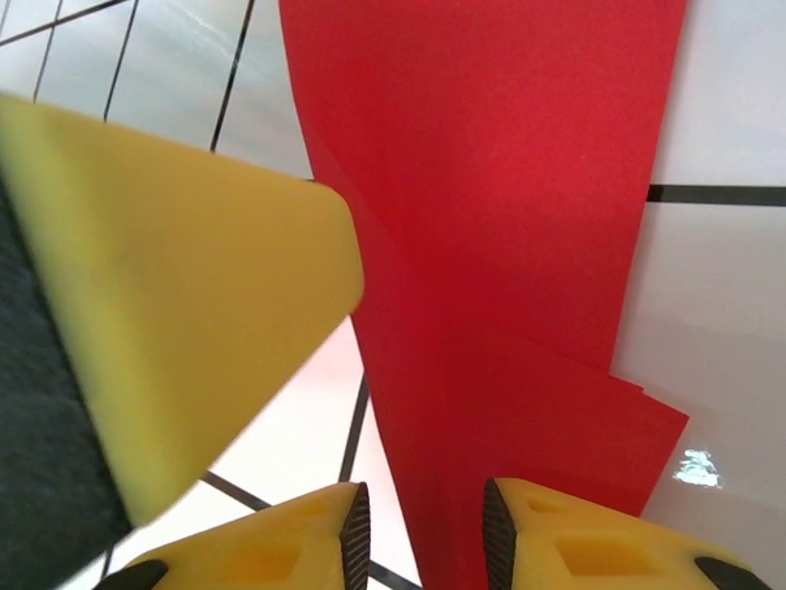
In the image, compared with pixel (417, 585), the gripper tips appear higher.
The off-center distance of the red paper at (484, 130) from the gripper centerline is 0.6 inches right.
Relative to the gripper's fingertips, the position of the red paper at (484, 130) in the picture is higher.
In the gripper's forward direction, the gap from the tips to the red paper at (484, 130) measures 2.7 inches.
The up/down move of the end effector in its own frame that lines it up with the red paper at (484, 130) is 2.2 inches up.
